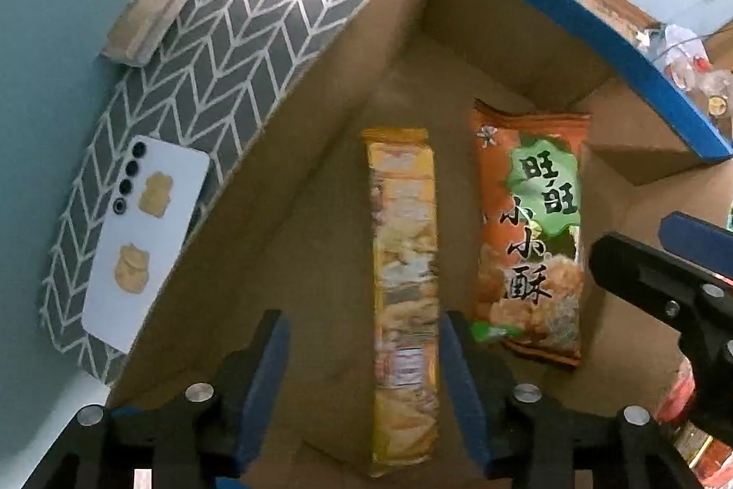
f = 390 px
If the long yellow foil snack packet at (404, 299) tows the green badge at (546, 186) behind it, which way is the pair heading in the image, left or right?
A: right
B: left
B

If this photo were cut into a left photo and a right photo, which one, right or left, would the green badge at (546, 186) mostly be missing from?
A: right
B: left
B

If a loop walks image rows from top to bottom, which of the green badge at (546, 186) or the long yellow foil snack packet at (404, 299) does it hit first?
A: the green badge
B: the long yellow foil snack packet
A

